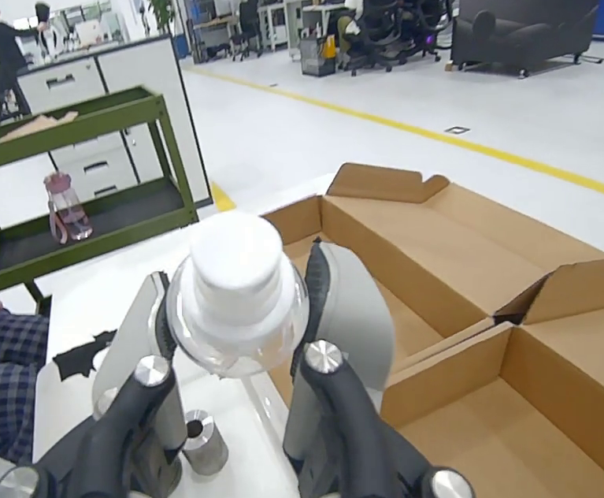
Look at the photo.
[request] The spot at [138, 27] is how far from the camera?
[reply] 591.6 cm or so.
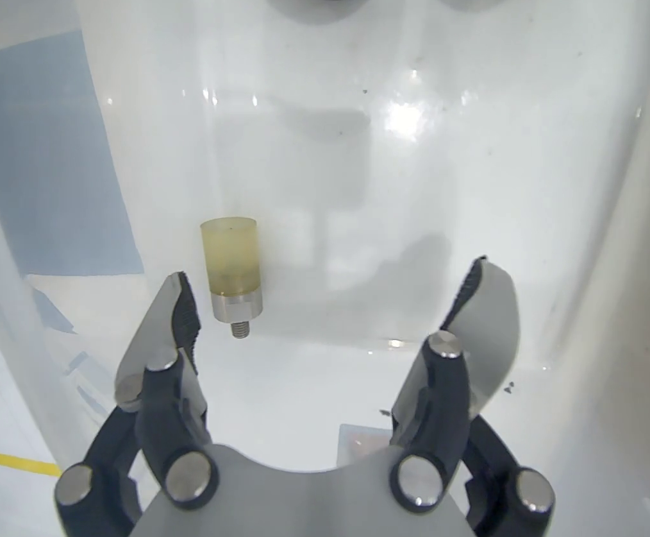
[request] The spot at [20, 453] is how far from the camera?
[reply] 104.2 cm or so.
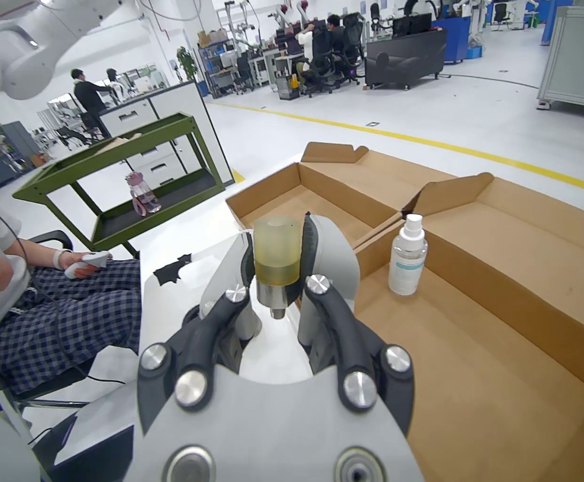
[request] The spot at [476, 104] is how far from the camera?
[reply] 228.5 cm or so.
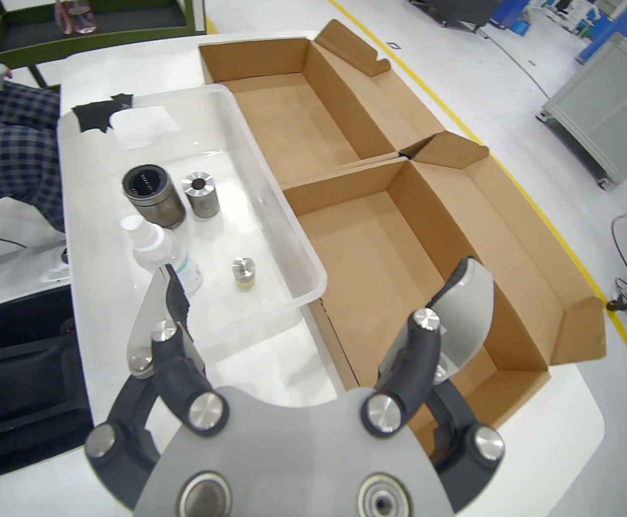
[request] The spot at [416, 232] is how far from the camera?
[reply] 37.3 cm or so.
